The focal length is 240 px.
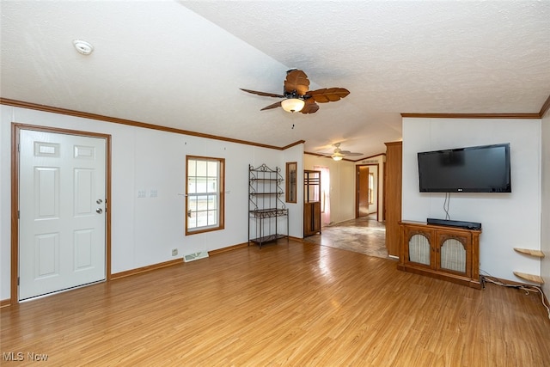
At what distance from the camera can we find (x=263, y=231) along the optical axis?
18.9 ft

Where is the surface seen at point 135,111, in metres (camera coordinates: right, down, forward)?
(-1.94, -1.00, 3.35)

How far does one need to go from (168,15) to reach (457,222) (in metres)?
4.25

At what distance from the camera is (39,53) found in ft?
6.89

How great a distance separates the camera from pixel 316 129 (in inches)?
203

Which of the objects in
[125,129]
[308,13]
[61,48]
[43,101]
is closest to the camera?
[308,13]

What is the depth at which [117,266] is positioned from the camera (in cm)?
350

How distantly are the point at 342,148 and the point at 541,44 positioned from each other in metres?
5.43

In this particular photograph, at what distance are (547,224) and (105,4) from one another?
4832 mm

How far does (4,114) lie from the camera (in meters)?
2.67

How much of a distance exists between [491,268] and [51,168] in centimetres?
604

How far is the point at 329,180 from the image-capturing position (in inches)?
321

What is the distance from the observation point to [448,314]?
257 centimetres

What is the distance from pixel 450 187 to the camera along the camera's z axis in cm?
346

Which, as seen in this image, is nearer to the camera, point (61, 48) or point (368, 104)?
point (61, 48)

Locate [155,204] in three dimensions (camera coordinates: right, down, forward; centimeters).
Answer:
(-194, 34, 394)

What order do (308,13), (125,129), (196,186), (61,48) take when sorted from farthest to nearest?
(196,186), (125,129), (61,48), (308,13)

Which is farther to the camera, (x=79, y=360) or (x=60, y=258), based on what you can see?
(x=60, y=258)

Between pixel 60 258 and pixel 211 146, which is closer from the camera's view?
pixel 60 258

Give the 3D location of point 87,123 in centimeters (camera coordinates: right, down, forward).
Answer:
(-252, -81, 323)

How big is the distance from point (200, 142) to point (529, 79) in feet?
14.6

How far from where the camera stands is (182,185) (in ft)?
14.1

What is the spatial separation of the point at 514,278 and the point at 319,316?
290 cm
